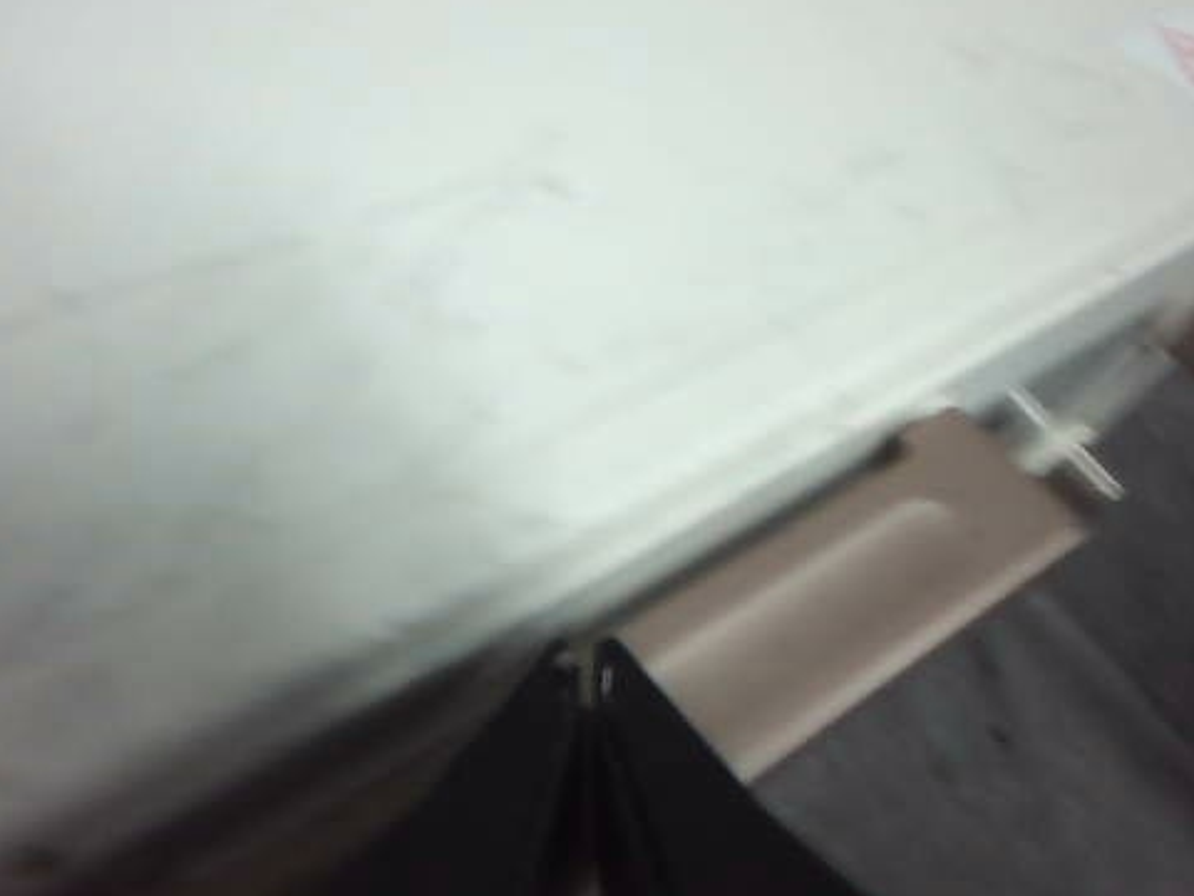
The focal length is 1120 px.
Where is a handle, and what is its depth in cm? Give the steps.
Position in the image: (867, 591)
Edges: (802, 516), (910, 664)
Size in the image = √((910 − 802)² + (664 − 516)²) = 183 px
Real size ≈ 2.3 cm
Depth = focal length × real size / size in the image = 1120 × 2.3 / 183 = 14.1 cm
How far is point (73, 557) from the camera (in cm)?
11.4
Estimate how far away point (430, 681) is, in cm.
12.2
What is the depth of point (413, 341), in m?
0.138
